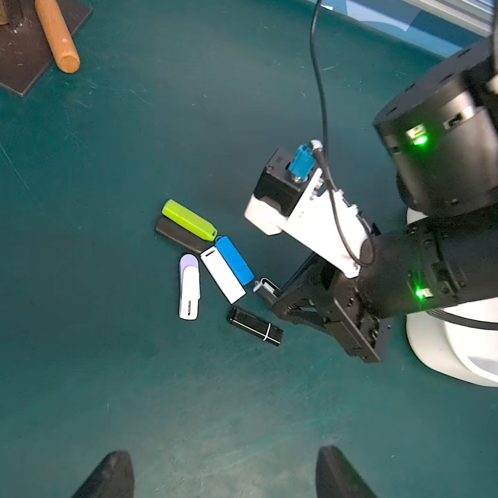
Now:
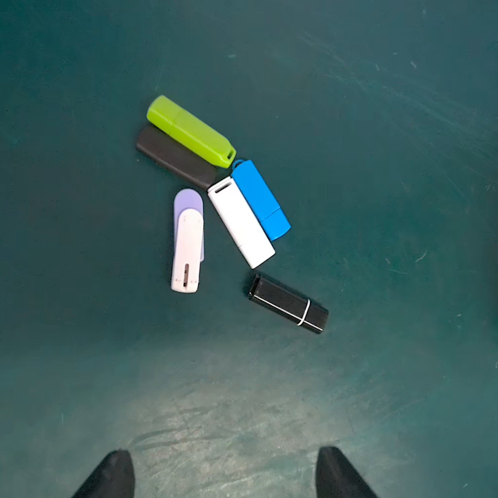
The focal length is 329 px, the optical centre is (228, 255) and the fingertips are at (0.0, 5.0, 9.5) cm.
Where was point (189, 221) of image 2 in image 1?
[190, 273]
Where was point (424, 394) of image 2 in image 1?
[354, 388]
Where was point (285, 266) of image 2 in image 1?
[252, 301]
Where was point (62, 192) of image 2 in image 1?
[108, 258]
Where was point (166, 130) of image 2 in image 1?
[174, 220]
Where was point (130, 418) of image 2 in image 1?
[152, 407]
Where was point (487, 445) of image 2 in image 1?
[403, 426]
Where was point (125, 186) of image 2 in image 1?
[148, 253]
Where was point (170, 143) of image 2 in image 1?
[177, 227]
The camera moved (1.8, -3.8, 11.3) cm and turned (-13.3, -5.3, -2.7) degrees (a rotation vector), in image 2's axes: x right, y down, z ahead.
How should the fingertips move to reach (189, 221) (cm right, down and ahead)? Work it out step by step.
In image 1: (190, 273)
Lens distortion: small
Without the rotation = (190, 273) rotated by (13.3, 5.3, 2.7) degrees = (221, 195)
Disparity in x = 221 − 189 = 32 px
Pixels from centre = 221 − 228 = -7 px
Depth = (focal length × move right − pixels from centre × move ahead) / disparity = (329 × 1.8 − (-7) × 11.3) / 32 = (592.2 − (-79.1)) / 32 = 671.3 / 32 = 21.0 cm
Right of the camera ≈ -2.5 cm
Down from the camera ≈ -2.0 cm
From the fingertips = (right, down, depth) − fingertips = (-2.5, -2.0, 21.0) − (0.0, 5.0, 9.5) = (-2.5, -7.0, 11.5) cm
Between the fingers? no
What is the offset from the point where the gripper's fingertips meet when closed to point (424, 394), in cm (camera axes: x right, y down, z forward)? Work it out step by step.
In image 1: (354, 388)
Lens distortion: small
Without the rotation = (354, 388) rotated by (13.3, 5.3, 2.7) degrees = (376, 315)
Disparity in y = 315 − 394 = -79 px
Pixels from centre = 315 − 255 = 60 px
Depth = (focal length × move down − pixels from centre × move ahead) / disparity = (329 × (-3.8) − 60 × 11.3) / (-79) = (-1250.2 − 678) / (-79) = -1928.2 / (-79) = 24.4 cm
Right of the camera ≈ 14.6 cm
Down from the camera ≈ 9.7 cm
From the fingertips = (right, down, depth) − fingertips = (14.6, 9.7, 24.4) − (0.0, 5.0, 9.5) = (14.6, 4.7, 14.9) cm
Between the fingers? no
